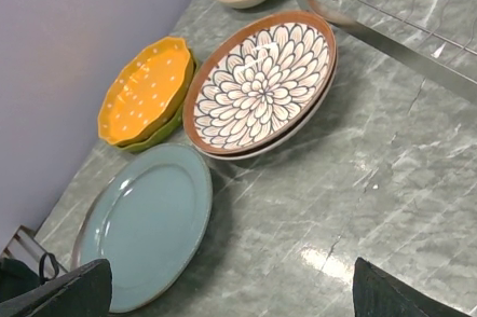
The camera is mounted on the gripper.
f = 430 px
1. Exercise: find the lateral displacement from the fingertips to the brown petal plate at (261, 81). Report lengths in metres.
0.02m right.
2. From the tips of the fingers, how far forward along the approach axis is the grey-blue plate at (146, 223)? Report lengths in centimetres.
25cm.
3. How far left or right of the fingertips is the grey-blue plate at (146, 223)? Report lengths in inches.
5in left.
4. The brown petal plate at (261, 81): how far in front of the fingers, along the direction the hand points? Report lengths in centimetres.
39cm.
